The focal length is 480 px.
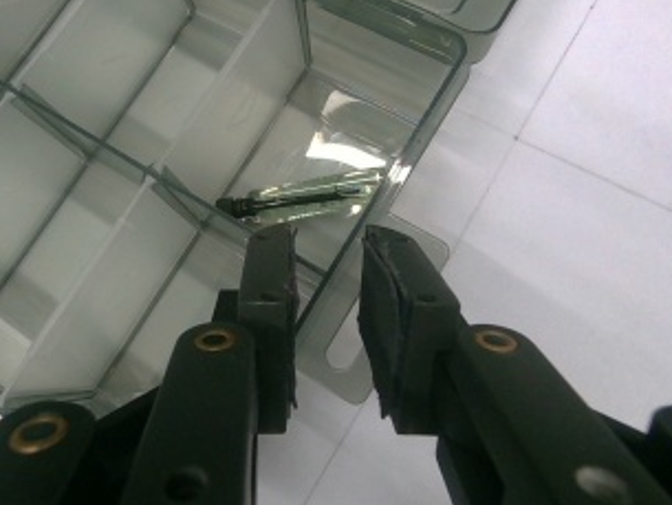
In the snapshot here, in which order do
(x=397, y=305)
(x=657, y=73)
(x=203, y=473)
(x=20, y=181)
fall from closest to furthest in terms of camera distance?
(x=203, y=473)
(x=397, y=305)
(x=20, y=181)
(x=657, y=73)

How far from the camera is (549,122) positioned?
0.15 metres

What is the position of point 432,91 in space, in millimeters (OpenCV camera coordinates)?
(30, -51, 155)

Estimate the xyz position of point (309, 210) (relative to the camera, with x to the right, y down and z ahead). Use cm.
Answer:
(-0.8, -1.3, 14.7)

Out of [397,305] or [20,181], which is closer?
[397,305]

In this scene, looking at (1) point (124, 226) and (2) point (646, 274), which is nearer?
(1) point (124, 226)

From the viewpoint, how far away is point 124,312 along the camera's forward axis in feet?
0.42

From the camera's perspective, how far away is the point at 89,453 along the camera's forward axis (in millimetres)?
53

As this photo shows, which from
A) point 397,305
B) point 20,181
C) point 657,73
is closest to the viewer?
point 397,305

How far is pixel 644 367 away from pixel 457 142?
8.1cm

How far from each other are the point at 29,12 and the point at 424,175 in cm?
14.9

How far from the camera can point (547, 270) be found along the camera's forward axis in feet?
0.47

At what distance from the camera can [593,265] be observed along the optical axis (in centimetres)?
14.4

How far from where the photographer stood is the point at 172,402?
2.27 inches

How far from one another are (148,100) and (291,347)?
0.12 metres

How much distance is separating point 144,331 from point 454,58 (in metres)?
0.11

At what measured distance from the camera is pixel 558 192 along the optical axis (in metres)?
0.15

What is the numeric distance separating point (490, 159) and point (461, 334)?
0.09 meters

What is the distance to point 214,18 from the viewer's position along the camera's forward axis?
16.3 cm

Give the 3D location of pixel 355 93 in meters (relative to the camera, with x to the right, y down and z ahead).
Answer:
(0.006, -0.051, 0.156)

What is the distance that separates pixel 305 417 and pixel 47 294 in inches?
3.57

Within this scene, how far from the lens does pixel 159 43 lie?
158 mm

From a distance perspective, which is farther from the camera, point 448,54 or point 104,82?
point 104,82
